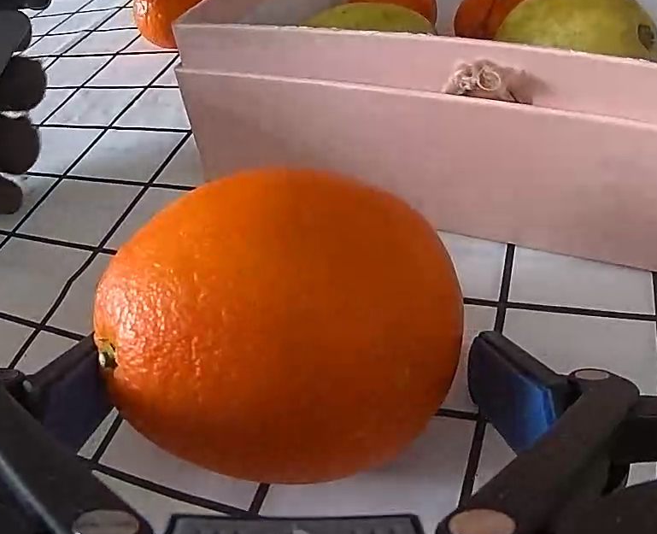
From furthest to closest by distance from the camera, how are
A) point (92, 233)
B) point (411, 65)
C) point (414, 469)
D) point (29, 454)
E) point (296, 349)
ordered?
point (92, 233), point (411, 65), point (414, 469), point (296, 349), point (29, 454)

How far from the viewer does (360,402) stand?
0.105 m

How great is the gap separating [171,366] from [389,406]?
0.122 feet

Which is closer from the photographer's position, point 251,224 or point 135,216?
point 251,224

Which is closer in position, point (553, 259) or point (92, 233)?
point (553, 259)

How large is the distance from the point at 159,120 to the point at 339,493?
0.668ft

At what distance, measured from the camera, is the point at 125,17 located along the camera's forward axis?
15.91 inches

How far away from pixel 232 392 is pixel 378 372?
24mm

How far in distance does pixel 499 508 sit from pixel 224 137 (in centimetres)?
18.6

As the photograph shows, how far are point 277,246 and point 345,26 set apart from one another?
12.9 cm

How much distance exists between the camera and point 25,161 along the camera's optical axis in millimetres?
243

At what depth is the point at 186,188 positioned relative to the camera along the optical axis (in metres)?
0.245

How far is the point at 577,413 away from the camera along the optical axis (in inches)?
3.29

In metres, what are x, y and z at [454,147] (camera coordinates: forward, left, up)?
(0.183, -0.037, 0.035)

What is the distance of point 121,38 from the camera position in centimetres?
37.7

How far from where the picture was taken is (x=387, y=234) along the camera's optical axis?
0.110 meters

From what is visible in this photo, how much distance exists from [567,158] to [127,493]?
14.8 centimetres

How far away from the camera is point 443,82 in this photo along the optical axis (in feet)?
0.560

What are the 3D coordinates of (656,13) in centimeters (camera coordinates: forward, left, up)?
(28.9, -17.8, 12.9)

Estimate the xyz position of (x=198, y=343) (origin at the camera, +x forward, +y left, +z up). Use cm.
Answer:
(10.2, 2.1, -1.3)

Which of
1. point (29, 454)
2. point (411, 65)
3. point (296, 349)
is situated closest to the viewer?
point (29, 454)

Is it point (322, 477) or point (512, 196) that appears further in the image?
point (512, 196)

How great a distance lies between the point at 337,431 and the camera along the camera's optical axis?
0.350 feet
